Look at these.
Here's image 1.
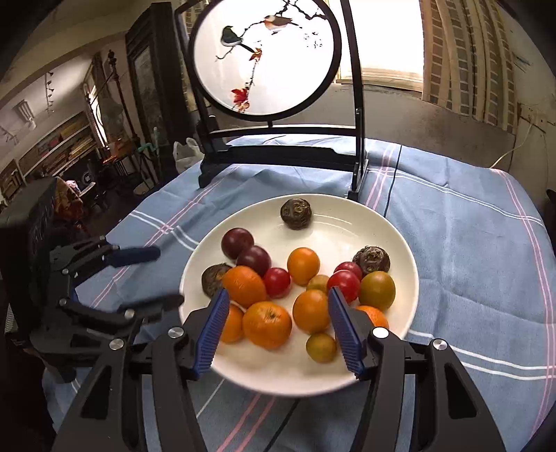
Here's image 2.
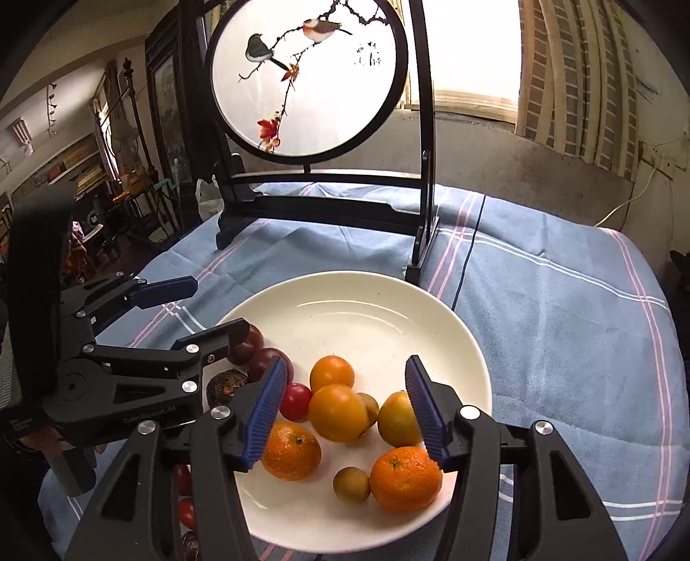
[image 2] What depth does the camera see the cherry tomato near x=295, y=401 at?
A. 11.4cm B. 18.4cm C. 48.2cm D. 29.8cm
B. 18.4cm
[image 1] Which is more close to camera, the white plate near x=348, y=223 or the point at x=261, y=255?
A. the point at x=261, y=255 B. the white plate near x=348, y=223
A. the point at x=261, y=255
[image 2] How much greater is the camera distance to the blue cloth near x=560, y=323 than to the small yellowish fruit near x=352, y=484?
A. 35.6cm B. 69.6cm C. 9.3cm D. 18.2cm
C. 9.3cm
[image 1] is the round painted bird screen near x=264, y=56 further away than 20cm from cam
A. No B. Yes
B. Yes
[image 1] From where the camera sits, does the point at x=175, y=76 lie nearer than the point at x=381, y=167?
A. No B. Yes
A. No
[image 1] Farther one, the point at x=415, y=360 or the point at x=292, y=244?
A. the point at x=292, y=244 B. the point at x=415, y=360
A. the point at x=292, y=244
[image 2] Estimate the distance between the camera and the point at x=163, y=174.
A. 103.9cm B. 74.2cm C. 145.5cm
C. 145.5cm
